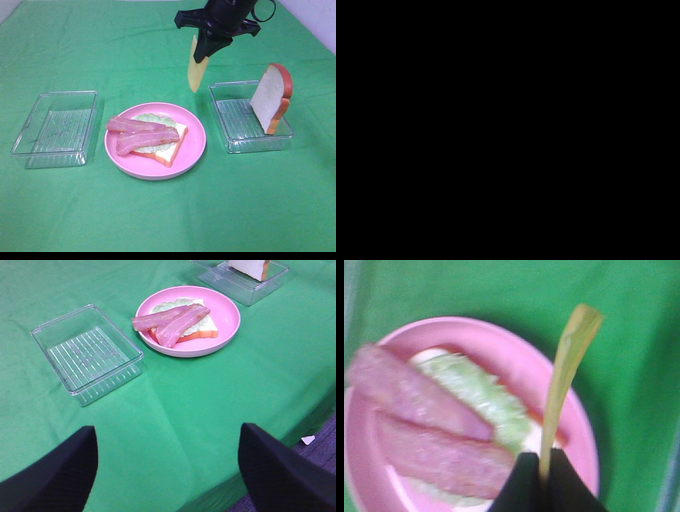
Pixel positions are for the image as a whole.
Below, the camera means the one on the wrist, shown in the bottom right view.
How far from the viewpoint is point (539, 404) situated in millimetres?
320

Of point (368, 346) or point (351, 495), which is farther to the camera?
point (351, 495)

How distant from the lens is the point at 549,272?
1.068 ft

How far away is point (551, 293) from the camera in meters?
0.327

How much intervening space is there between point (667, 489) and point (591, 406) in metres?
0.075

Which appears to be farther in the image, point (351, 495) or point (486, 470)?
point (351, 495)

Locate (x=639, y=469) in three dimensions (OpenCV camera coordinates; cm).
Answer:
(8.6, 5.6, 30.8)

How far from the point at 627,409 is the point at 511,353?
0.287 ft

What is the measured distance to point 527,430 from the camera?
0.309 meters

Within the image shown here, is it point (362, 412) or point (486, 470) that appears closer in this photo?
point (486, 470)

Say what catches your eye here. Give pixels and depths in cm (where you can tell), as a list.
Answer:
- cheese (566, 365)
- plate (583, 438): 29.4 cm

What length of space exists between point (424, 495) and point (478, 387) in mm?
97

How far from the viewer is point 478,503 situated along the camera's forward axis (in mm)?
322

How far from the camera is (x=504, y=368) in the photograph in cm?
32.6

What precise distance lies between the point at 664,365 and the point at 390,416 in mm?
197

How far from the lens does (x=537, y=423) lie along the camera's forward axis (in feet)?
1.036

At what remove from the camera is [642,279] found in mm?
305

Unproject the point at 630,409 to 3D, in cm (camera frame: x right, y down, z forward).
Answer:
(8.0, 1.6, 31.1)
